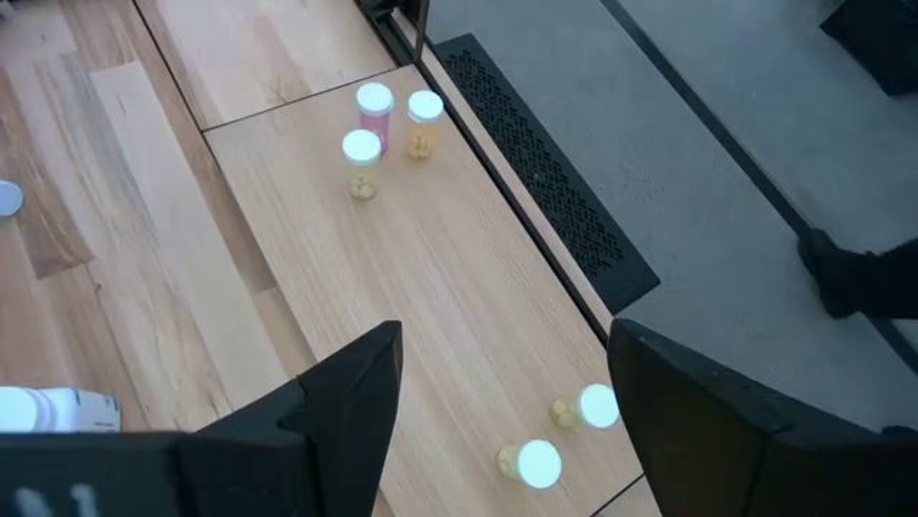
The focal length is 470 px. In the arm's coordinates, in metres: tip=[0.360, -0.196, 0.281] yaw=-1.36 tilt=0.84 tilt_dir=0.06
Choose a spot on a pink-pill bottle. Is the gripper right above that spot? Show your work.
Pink-pill bottle: at (375, 95)
Where the gripper would land: (423, 442)
Gap right in the image ~ -0.052 m
Gap up in the image ~ 0.235 m
Image right, in the arm's axes = (cos(yaw), sin(yaw)) = (cos(-1.36), sin(-1.36)) = (0.209, -0.978)
Image up, in the arm's axes = (-sin(yaw), cos(yaw)) = (0.978, 0.209)
Move = gap right * image right + gap up * image up = -0.052 * (0.209, -0.978) + 0.235 * (0.978, 0.209) = (0.219, 0.100) m
Goal = tip + move = (0.360, -0.196) + (0.219, 0.100) = (0.579, -0.096) m
Distance to move = sqrt(0.219**2 + 0.100**2) = 0.241 m
Lined up (within 0.02 m)? 0.241 >= 0.02, so no
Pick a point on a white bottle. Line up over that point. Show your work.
White bottle: at (59, 410)
Where the gripper would land: (423, 442)
Gap right in the image ~ -0.219 m
Gap up in the image ~ 0.011 m
Image right, in the arm's axes = (cos(yaw), sin(yaw)) = (cos(-1.36), sin(-1.36)) = (0.209, -0.978)
Image up, in the arm's axes = (-sin(yaw), cos(yaw)) = (0.978, 0.209)
Move = gap right * image right + gap up * image up = -0.219 * (0.209, -0.978) + 0.011 * (0.978, 0.209) = (-0.035, 0.216) m
Goal = tip + move = (0.360, -0.196) + (-0.035, 0.216) = (0.325, 0.020) m
Distance to move = sqrt((-0.035)**2 + 0.216**2) = 0.219 m
Lined up to begin with (within 0.02 m)? 0.219 >= 0.02, so no
